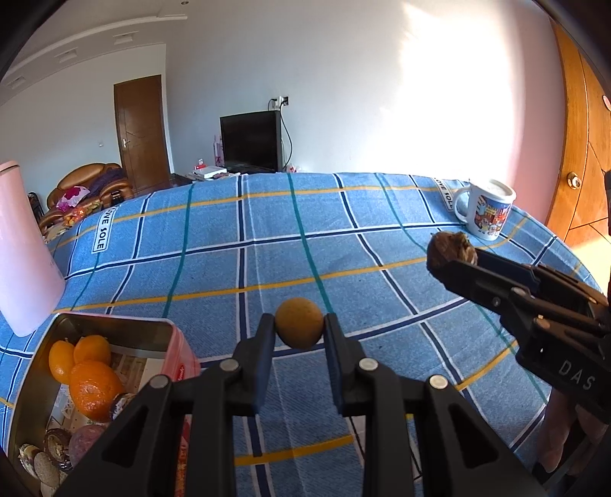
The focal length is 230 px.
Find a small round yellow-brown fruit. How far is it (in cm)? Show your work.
Position in the image: (298, 316)
Edge pixels: (299, 297), (299, 348)
Span in pixels = 348 − 297 = 51 px
Real span ≈ 2.6 cm
Distance = focal length × real span / span in pixels = 230 × 2.6 / 51 = 11.7 cm
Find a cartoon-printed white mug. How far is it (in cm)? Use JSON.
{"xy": [491, 197], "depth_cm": 27.4}
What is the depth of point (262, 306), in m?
0.207
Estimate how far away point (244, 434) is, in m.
0.115
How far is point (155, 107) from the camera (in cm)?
281.0
